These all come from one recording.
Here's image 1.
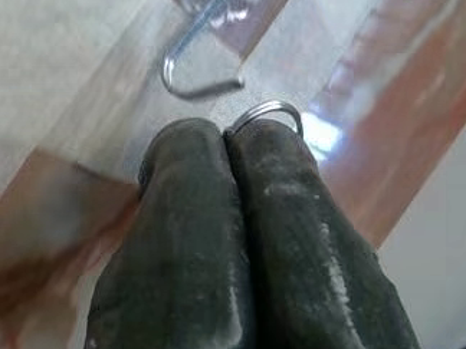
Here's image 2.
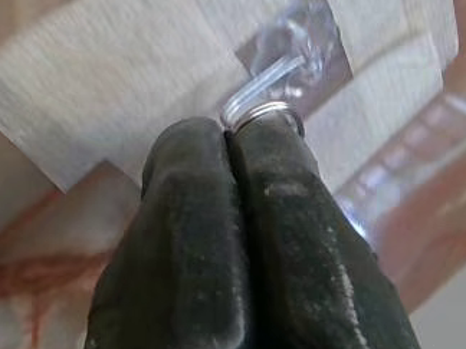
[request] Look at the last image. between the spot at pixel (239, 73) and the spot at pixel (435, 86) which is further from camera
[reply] the spot at pixel (435, 86)
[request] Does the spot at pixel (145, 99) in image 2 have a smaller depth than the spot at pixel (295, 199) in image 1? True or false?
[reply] false
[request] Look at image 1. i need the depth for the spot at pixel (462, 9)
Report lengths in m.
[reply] approx. 0.207m
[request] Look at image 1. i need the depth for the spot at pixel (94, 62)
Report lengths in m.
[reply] approx. 0.091m
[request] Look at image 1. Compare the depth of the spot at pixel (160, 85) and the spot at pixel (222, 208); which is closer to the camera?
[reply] the spot at pixel (222, 208)
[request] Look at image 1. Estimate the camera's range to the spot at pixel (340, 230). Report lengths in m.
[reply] approx. 0.068m
